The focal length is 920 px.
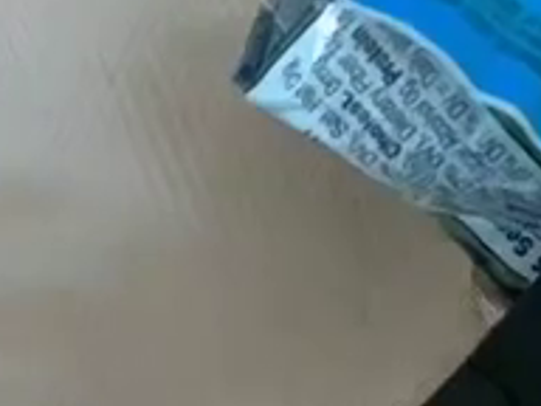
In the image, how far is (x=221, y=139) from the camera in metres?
0.135

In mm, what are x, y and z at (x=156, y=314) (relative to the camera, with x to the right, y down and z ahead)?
(-15, 15, 137)

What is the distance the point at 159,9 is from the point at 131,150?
0.020 meters

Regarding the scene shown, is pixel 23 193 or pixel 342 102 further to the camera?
pixel 23 193

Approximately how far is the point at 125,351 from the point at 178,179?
0.025 metres

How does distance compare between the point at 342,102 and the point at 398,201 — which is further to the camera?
the point at 398,201

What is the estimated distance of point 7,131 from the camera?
0.134 m

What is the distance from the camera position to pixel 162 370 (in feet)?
0.452

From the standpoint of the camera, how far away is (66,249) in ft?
0.445

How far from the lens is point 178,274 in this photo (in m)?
0.137

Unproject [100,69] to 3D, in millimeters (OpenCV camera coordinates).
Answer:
(-23, -19, 133)

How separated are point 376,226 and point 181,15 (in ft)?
0.135

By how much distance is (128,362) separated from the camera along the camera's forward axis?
0.137 meters

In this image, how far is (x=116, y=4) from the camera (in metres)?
0.133

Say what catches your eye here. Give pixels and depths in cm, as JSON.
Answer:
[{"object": "bright blue bar", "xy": [460, 60], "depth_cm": 8.9}]

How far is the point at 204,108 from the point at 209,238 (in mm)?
18

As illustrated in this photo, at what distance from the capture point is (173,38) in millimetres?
133
